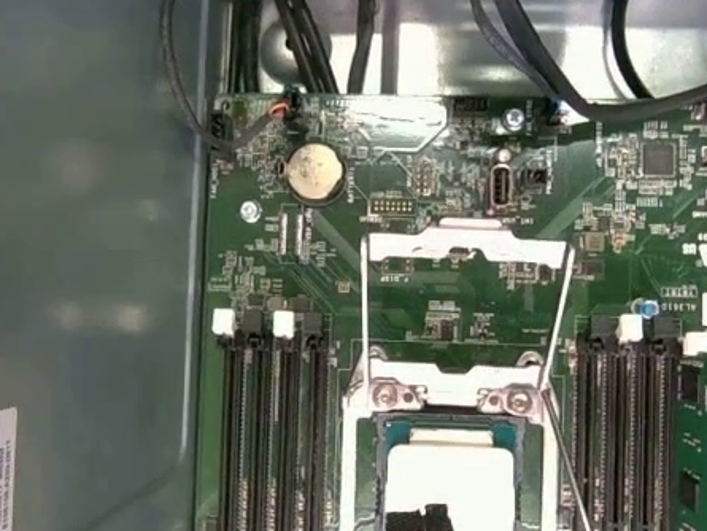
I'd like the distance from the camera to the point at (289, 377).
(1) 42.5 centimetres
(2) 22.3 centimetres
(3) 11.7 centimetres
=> 2
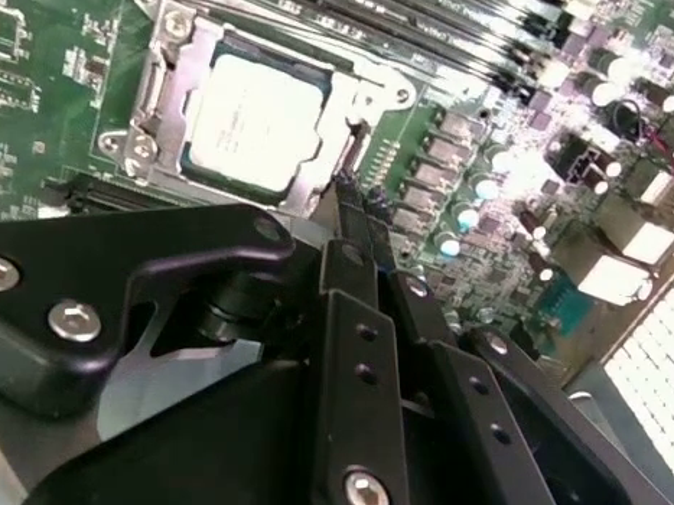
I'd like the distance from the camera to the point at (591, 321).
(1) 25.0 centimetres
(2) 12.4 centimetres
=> 1
